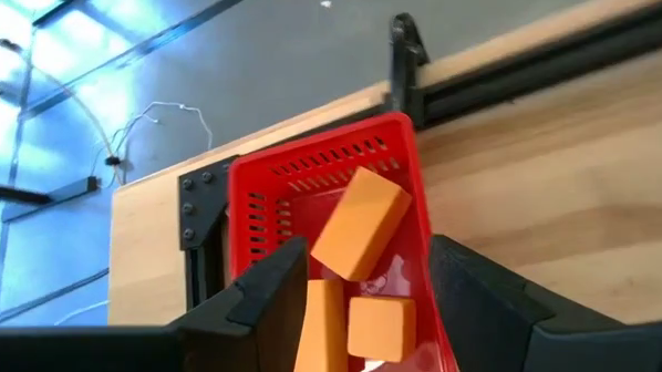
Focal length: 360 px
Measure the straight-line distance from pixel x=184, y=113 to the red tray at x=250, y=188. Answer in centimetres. 148.1 centimetres
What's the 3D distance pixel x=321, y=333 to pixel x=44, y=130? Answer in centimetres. 245.1 centimetres
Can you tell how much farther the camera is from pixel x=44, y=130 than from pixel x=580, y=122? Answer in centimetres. 182.8 centimetres
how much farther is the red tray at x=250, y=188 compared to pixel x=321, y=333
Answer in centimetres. 3.6 centimetres
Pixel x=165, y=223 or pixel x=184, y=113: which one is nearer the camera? Pixel x=165, y=223
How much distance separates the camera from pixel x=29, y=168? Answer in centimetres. 197.6 centimetres
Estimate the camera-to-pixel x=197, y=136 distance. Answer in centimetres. 148.4 centimetres
